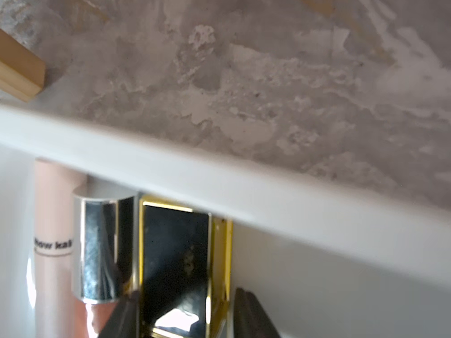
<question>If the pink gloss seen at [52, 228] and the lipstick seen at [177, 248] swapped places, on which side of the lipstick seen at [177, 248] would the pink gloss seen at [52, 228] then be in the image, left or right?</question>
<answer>right</answer>
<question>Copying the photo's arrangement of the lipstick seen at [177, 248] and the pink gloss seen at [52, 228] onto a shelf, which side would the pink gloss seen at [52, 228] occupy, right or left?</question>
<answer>left</answer>
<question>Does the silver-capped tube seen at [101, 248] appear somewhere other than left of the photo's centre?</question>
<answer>no</answer>
